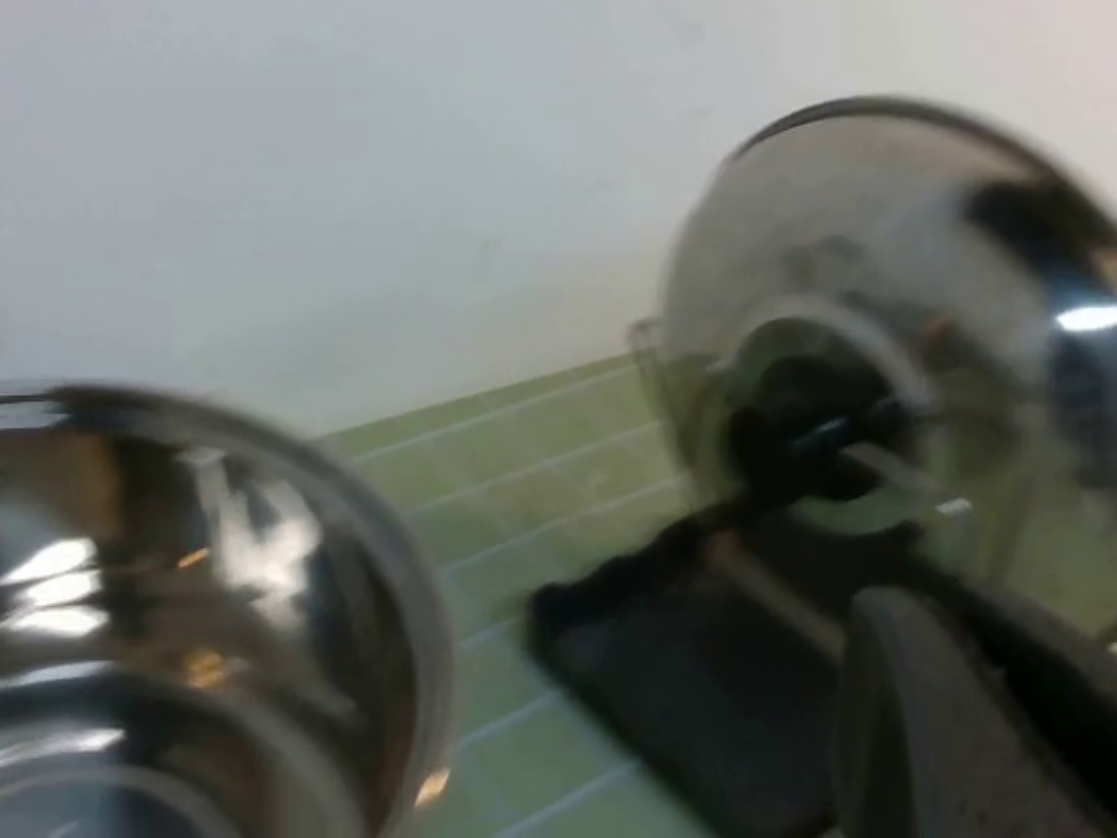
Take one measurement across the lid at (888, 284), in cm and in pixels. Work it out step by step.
Actual size ≈ 14.5 cm
Edges: (888, 100), (888, 522)
Size in the image = 522 - 100 = 422 px
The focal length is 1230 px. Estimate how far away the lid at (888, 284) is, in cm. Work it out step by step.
Depth = focal length * actual size / size in the image = 1230 * 14.5 / 422 = 42.3 cm
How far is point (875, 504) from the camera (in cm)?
43.3
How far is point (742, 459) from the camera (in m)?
0.470
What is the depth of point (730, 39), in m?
0.611
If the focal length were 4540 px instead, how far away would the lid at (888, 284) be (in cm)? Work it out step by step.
Depth = focal length * actual size / size in the image = 4540 * 14.5 / 422 = 156.0 cm
